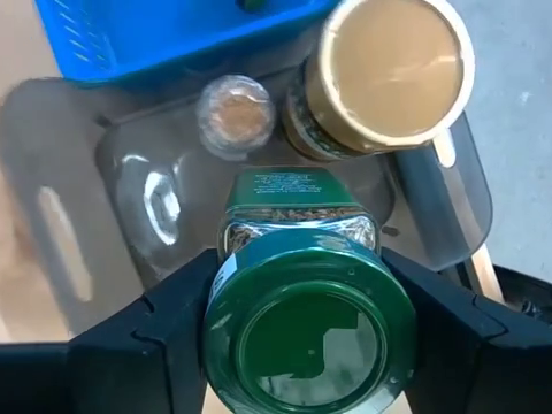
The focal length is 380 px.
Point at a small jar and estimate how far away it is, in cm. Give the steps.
Location: (285, 197)
Endpoints: (225, 214), (363, 208)
Size in the image = √((363 − 225)² + (214 − 208)²) = 138 px
Physical size ≈ 3.6 cm
Distance from the camera = focal length × physical size / size in the image = 380 × 3.6 / 138 = 9.9 cm
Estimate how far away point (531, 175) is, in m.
1.170
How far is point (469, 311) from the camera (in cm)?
6.9
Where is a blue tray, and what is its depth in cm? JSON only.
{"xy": [139, 40], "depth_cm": 23.3}
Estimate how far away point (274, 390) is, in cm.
7.5
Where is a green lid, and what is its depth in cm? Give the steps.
Location: (308, 337)
Endpoints: (206, 320), (413, 320)
Size in the image = 413 − 206 = 207 px
Physical size ≈ 4.1 cm
Distance from the camera = focal length × physical size / size in the image = 380 × 4.1 / 207 = 7.5 cm
